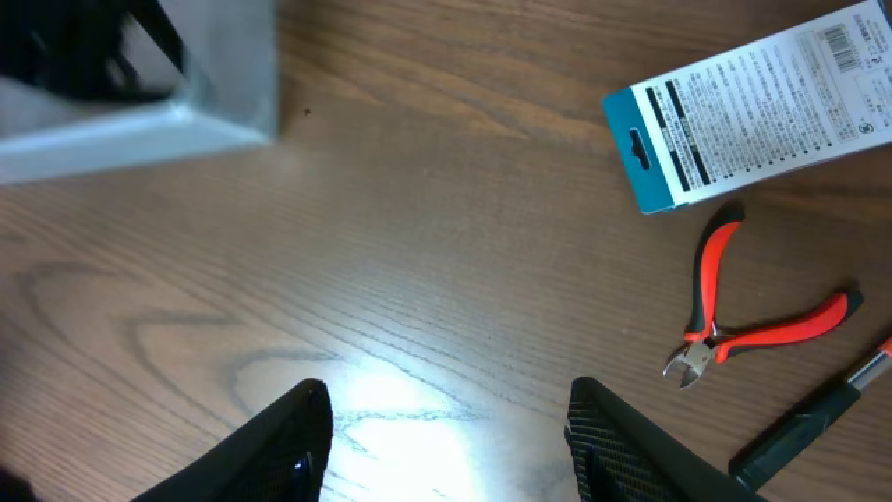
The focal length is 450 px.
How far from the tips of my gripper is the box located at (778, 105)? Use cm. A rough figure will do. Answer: approximately 26 centimetres
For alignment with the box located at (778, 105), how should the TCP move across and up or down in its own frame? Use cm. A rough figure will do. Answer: 18 centimetres right, 4 centimetres up
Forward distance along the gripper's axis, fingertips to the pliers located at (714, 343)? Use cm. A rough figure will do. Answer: approximately 15 centimetres
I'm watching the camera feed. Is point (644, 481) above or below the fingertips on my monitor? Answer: below
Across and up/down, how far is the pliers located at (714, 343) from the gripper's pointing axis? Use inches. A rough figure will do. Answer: 6 inches right, 4 inches down
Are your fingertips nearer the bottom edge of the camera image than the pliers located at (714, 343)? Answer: yes
